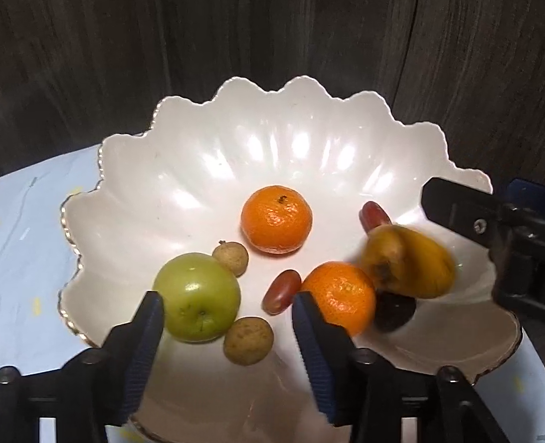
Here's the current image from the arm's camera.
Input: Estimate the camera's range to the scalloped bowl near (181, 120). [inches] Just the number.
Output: 8.9
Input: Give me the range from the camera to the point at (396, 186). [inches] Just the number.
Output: 9.7
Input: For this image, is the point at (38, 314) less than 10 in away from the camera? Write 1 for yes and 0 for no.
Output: 1
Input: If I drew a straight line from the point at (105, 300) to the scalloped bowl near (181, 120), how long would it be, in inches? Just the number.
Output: 6.0
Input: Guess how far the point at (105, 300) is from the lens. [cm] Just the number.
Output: 13.5
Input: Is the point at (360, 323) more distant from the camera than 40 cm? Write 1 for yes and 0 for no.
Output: 0
